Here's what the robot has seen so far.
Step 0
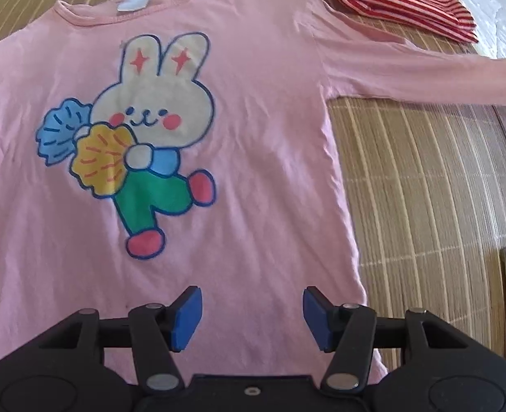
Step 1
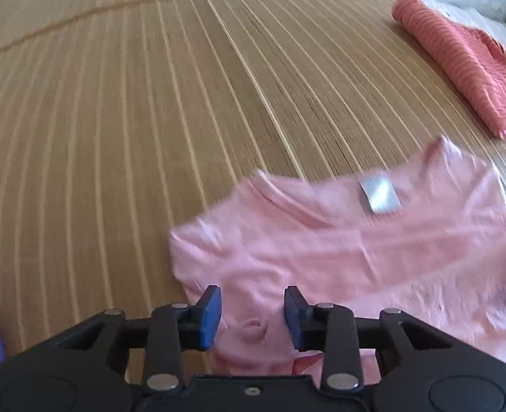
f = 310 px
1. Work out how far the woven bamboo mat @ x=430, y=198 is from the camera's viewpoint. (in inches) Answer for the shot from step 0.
about 8.8 inches
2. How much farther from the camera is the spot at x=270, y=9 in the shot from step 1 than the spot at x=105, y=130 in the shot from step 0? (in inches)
7.5 inches
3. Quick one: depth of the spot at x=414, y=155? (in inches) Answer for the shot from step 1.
about 10.4 inches
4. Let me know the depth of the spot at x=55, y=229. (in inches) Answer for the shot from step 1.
about 8.3 inches
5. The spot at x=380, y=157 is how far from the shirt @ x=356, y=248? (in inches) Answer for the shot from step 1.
about 3.9 inches
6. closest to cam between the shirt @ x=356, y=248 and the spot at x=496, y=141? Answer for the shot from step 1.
the shirt @ x=356, y=248
